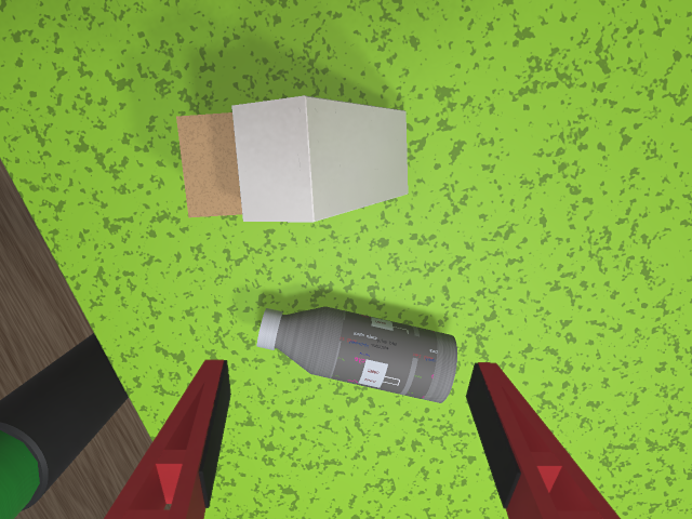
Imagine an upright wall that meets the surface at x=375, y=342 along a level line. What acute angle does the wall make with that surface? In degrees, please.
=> 52°
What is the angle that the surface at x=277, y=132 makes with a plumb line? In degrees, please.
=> 63°
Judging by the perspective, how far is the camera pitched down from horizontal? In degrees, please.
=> 78°
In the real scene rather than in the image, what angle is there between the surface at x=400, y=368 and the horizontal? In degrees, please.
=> 7°
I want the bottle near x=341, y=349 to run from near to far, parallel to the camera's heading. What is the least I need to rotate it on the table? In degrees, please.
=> 74°
